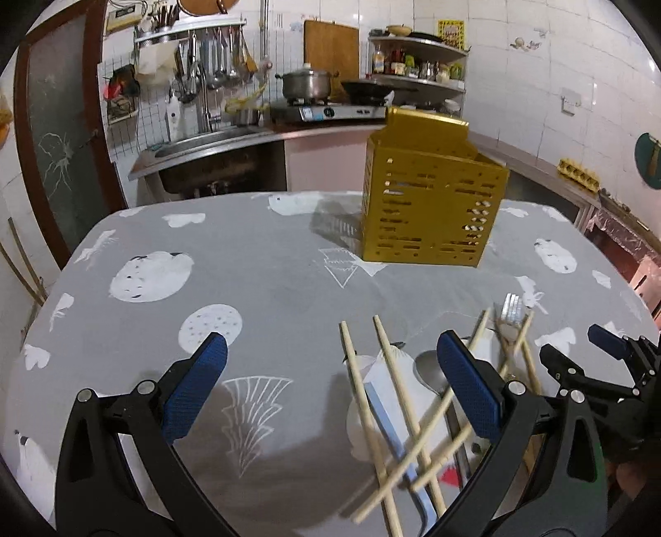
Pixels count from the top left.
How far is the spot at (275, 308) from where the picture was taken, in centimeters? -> ~22.6 cm
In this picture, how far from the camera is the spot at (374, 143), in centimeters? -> ~21.3 cm
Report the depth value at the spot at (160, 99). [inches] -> ~35.1 in
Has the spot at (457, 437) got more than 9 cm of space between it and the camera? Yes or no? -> yes
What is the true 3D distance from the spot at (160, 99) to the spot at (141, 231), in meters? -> ~1.141 m
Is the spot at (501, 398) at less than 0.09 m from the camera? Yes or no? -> yes
